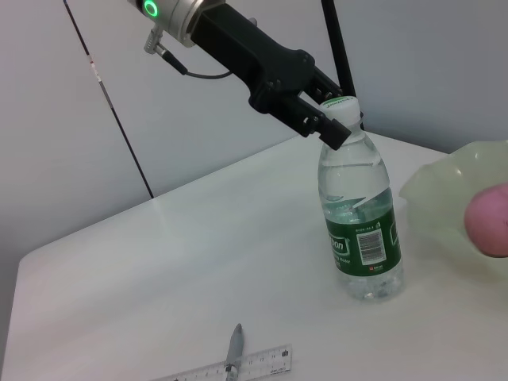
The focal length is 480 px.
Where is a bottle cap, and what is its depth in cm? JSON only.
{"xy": [343, 109], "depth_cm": 37.0}
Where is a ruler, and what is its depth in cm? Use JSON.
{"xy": [272, 361], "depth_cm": 39.8}
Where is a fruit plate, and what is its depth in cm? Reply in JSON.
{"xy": [438, 194], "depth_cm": 49.7}
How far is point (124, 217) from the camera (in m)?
0.792
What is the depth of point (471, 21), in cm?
55.4
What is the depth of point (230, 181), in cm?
79.5
